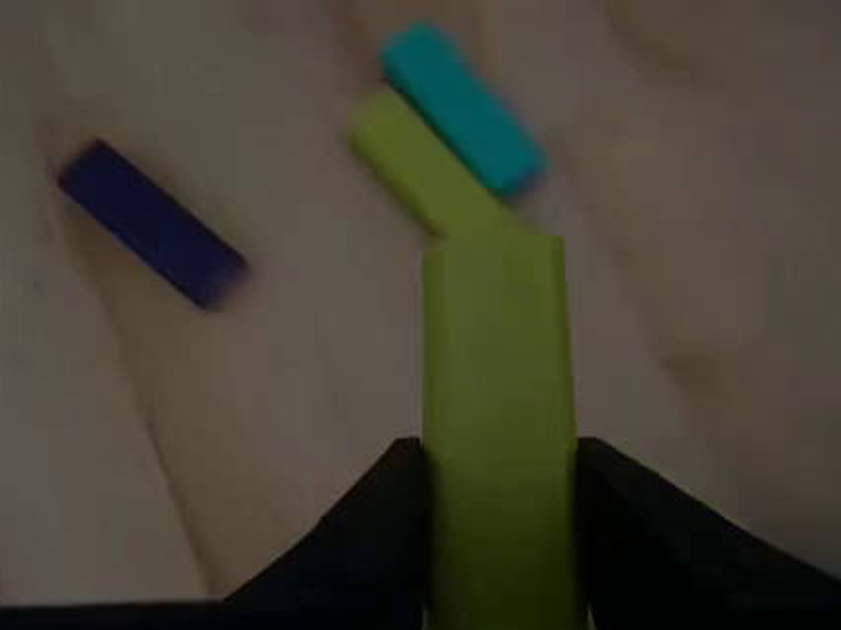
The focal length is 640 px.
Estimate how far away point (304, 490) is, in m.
0.23
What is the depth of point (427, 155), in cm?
23.3
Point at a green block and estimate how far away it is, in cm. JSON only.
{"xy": [507, 617], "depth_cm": 8.8}
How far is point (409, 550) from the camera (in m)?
0.07
